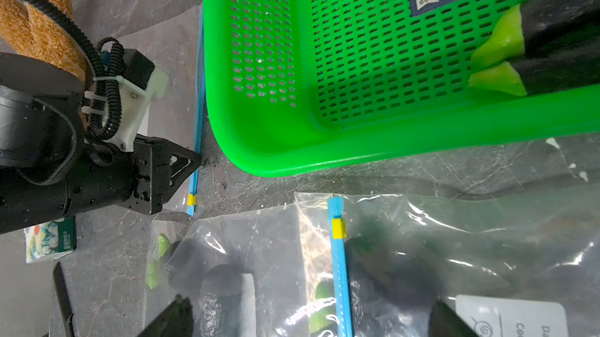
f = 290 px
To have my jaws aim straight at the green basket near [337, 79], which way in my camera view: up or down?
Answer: Up, toward the green basket near [337, 79].
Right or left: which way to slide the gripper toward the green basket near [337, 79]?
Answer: Right, I think.
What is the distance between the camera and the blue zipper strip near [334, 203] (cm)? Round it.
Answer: Close to 23 cm.
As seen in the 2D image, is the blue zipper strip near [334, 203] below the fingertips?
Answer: No.
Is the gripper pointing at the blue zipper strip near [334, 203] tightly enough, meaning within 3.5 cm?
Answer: No.
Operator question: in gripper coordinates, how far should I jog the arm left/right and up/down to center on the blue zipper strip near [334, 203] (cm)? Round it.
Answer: Shift 2 cm right and 5 cm down.
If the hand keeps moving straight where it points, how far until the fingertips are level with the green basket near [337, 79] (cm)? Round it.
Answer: Looks like 21 cm.
